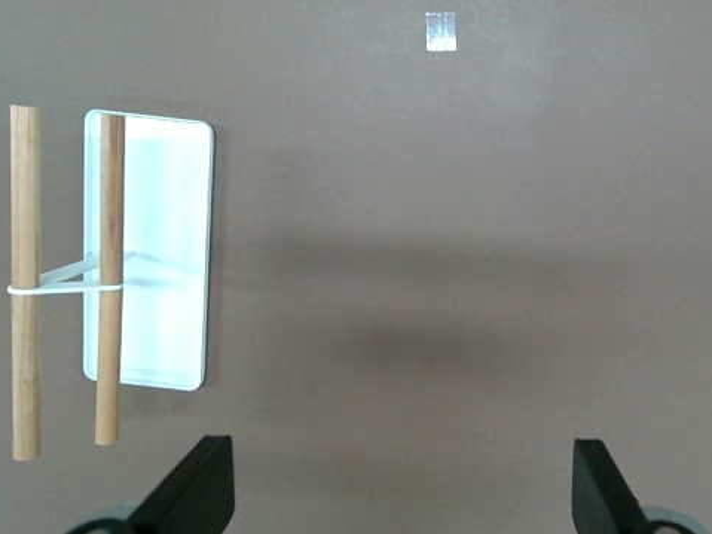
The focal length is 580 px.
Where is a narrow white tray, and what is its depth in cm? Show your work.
Location: (167, 189)
Edges: (140, 384), (150, 117)
Span in pixels = √((150 − 140)² + (384 − 117)²) = 267 px
Real span ≈ 24.0 cm
Depth = focal length × real span / span in pixels = 580 × 24.0 / 267 = 52.1 cm
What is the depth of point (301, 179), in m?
0.496
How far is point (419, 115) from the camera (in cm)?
48.7
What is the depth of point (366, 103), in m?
0.486
